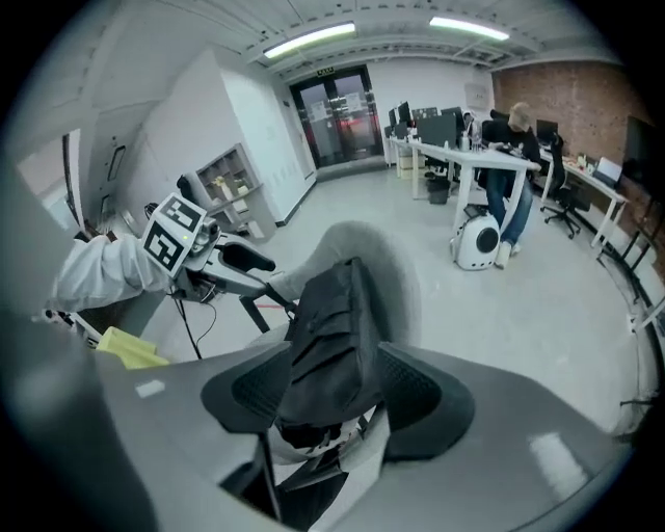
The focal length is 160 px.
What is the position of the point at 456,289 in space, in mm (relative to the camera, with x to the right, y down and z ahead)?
(871, 168, 927)

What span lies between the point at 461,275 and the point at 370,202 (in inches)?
63.05

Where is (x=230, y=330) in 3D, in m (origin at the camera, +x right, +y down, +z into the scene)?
(-0.870, 0.555, 1.132)

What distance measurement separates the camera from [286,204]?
92.45 inches

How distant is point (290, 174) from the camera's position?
2518mm

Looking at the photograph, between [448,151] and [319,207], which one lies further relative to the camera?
[319,207]

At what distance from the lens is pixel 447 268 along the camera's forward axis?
1.06 metres

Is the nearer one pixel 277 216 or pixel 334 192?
pixel 277 216

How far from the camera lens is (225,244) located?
246mm

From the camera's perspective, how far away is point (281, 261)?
1.63 m

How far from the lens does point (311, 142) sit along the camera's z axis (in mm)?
3345

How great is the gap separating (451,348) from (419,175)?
2922mm

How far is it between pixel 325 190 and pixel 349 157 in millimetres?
1386

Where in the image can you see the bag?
(334, 334)

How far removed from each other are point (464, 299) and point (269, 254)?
1.94 m

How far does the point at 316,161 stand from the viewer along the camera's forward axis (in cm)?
363.5

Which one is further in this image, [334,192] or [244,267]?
[334,192]

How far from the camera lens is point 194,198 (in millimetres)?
1923
